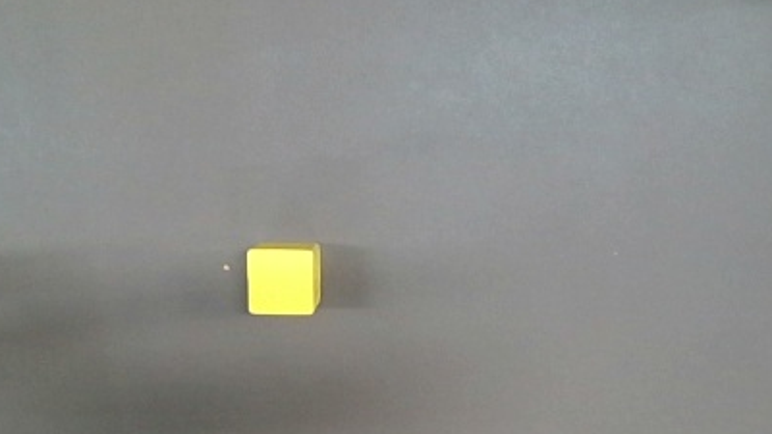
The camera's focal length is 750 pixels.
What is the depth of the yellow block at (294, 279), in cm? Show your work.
Actual size ≈ 5.5 cm
Endpoints: (246, 279), (321, 279)
Size in the image = 321 - 246 = 75 px
Depth = focal length * actual size / size in the image = 750 * 5.5 / 75 = 55.0 cm
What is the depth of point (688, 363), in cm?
60.2
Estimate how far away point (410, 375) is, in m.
0.612
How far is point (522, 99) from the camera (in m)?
0.568
